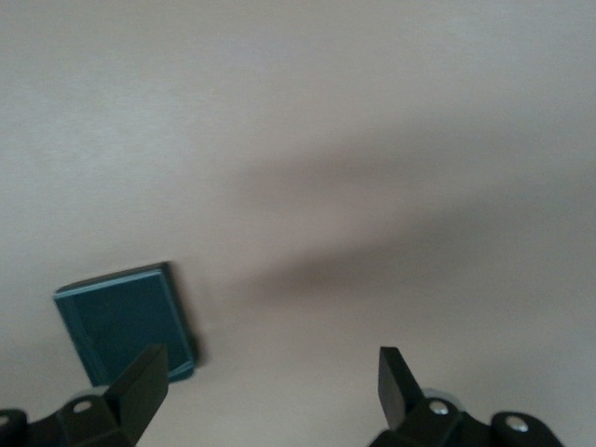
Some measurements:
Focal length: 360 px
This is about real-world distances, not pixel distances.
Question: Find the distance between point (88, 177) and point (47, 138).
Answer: I'd say 3.3 cm.

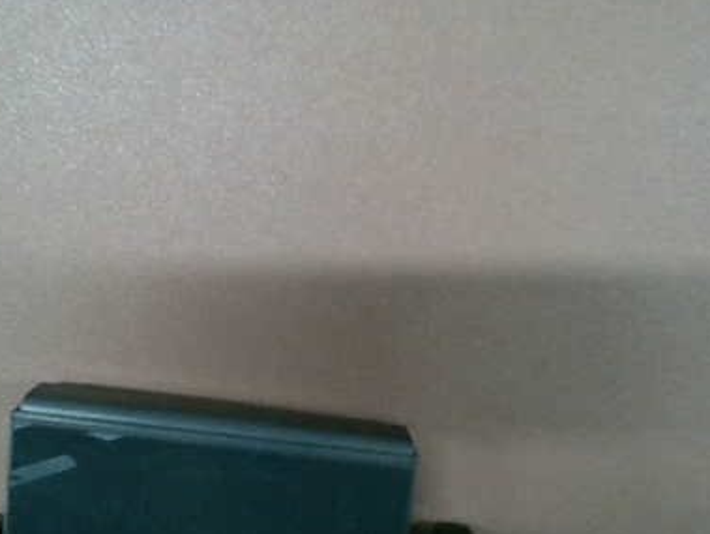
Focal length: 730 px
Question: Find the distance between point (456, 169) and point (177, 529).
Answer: I'd say 8.3 cm.

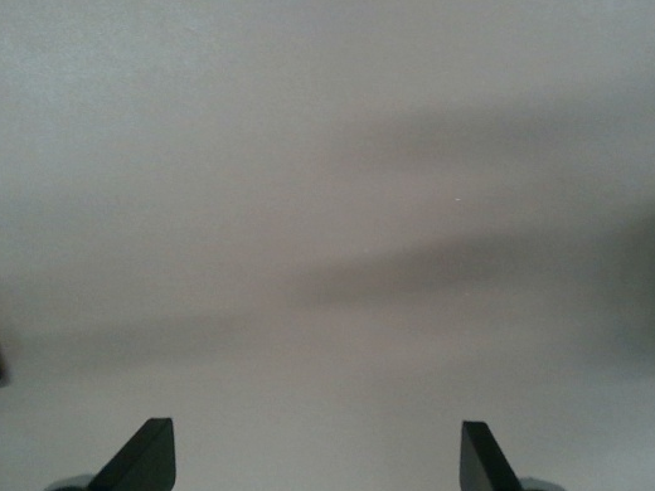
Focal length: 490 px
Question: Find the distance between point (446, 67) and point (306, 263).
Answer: I'd say 15.3 cm.

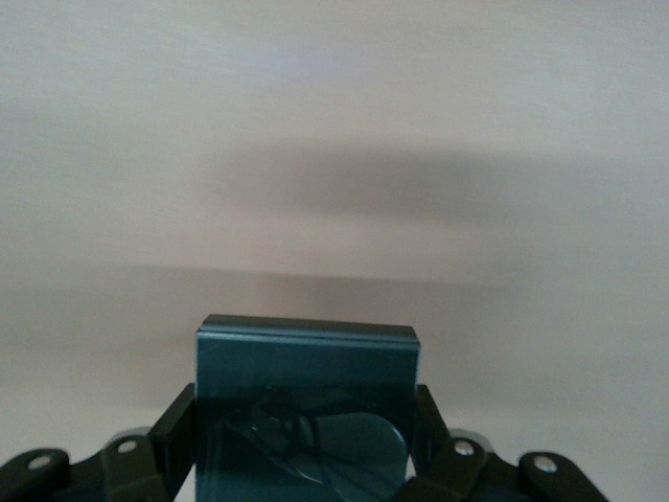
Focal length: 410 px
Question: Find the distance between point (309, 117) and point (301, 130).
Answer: I'd say 0.7 cm.

